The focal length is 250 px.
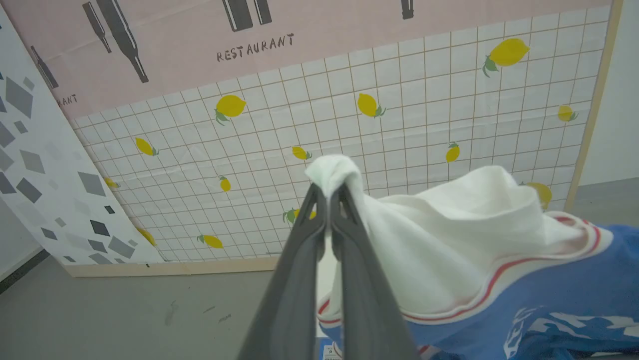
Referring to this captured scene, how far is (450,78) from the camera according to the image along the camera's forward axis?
49.8 centimetres

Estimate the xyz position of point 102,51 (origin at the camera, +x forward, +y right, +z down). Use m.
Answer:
(0.538, -0.497, -0.272)

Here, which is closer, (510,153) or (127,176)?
(510,153)

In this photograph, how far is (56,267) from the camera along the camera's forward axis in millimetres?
1149

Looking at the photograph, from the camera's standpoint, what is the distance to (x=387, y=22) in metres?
0.465

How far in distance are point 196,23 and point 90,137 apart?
465 mm

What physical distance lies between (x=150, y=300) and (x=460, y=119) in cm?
113.7

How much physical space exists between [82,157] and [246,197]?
19.48 inches

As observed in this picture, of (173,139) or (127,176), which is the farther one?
(127,176)

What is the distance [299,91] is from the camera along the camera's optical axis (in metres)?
0.541

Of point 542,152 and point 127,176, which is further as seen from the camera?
point 127,176

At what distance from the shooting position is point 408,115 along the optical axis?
54.2cm

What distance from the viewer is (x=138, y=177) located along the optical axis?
70.4 centimetres

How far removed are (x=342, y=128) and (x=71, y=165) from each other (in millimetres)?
817

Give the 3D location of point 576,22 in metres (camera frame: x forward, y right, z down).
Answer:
(0.427, 0.490, -0.278)

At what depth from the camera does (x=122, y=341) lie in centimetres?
73.3

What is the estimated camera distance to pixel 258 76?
534mm
